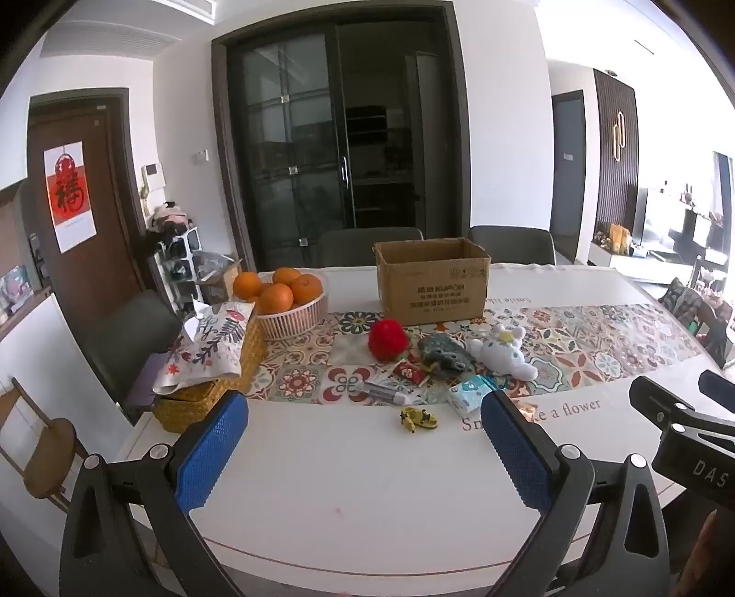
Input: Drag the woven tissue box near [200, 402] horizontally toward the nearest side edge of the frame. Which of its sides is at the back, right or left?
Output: right
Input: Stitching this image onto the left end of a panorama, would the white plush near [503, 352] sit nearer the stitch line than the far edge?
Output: yes
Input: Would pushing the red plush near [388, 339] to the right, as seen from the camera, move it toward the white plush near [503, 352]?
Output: yes
